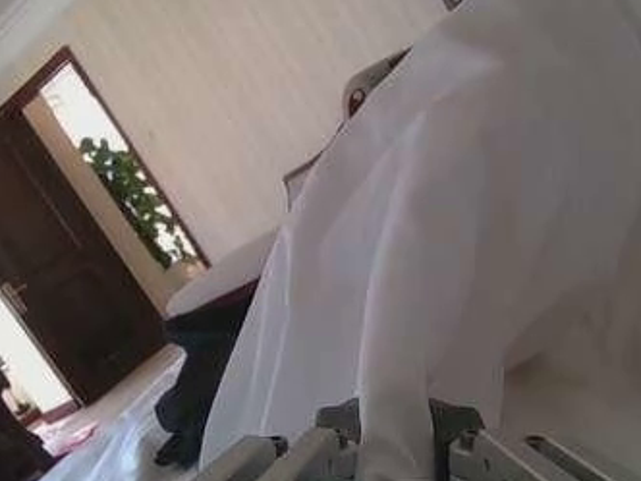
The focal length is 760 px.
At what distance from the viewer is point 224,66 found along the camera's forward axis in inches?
177.56

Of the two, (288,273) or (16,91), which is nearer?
(288,273)

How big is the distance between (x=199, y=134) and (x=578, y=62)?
458.1 cm

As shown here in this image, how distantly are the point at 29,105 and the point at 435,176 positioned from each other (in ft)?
19.118

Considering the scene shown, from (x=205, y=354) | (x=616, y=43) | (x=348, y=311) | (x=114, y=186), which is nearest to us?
(x=348, y=311)

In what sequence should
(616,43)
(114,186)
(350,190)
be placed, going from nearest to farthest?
(350,190) < (616,43) < (114,186)

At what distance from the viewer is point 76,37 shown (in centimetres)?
493.0

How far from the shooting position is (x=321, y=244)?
0.998ft

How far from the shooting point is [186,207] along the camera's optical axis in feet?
16.703

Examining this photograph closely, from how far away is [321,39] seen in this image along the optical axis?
4.160 meters

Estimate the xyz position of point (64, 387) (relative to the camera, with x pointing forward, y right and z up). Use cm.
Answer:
(519.7, -173.1, -99.8)

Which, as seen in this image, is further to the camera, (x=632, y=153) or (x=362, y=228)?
(x=632, y=153)

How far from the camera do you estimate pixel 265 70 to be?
14.406ft

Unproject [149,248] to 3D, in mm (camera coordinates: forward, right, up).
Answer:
(5771, -1282, -60)

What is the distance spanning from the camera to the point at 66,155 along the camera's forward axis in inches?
224.43

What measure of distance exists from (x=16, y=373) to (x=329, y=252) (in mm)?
5572

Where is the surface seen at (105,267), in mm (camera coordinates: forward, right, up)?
(5624, -1573, -200)

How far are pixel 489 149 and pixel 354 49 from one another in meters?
3.962

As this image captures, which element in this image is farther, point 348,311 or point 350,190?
point 350,190

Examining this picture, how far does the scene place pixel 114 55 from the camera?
15.887 feet

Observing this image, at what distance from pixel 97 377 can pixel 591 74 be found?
534.7cm

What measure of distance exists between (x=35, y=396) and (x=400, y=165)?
563.2cm

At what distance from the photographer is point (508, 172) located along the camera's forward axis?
26.1cm
